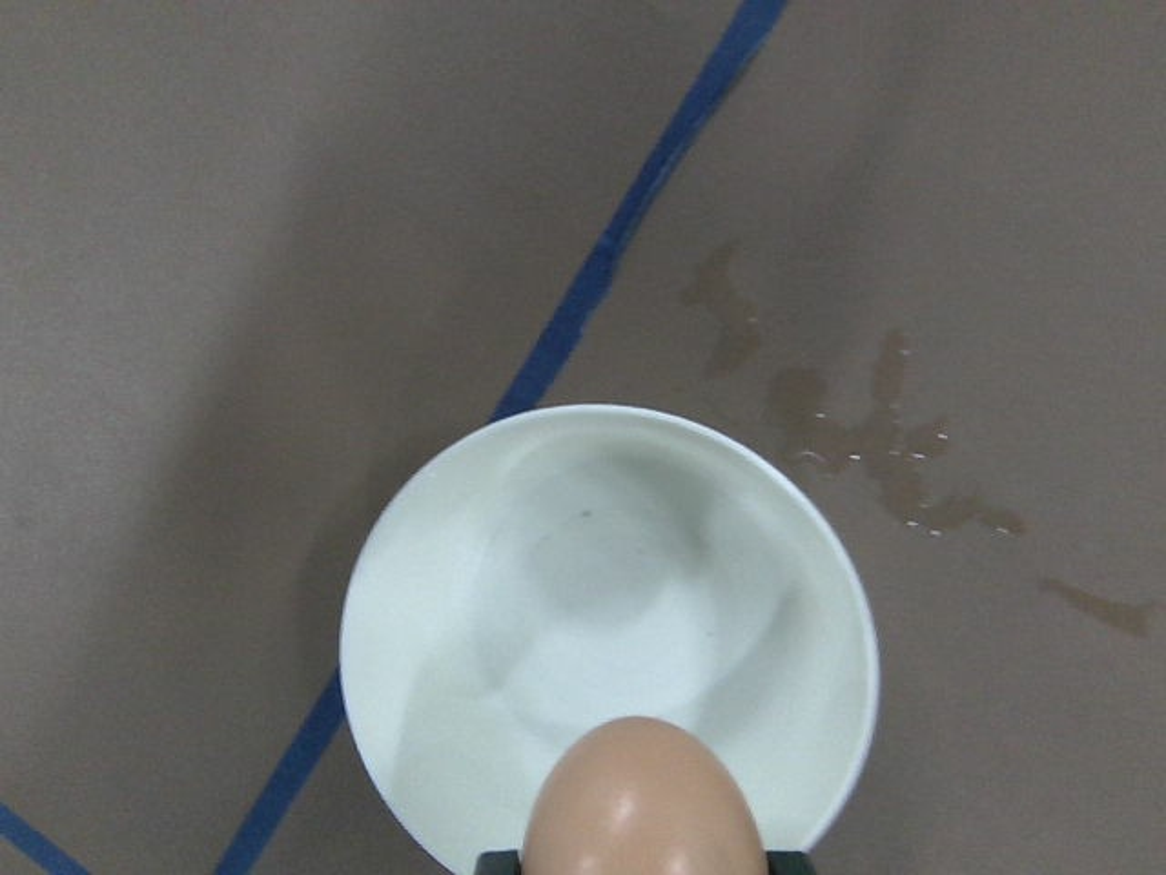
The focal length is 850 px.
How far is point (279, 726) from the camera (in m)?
0.27
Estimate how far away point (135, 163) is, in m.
0.26
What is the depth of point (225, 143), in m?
0.25
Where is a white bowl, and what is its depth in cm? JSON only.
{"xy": [593, 564], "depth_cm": 24.5}
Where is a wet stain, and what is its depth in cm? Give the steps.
Pixel: (711, 290)
Edge pixels: (704, 259), (737, 367)
Size in pixels = sqrt((737 - 704)^2 + (367 - 259)^2) = 113 px
Real size ≈ 3.1 cm
Distance = focal length * real size / size in pixels = 850 * 3.1 / 113 = 23.3 cm
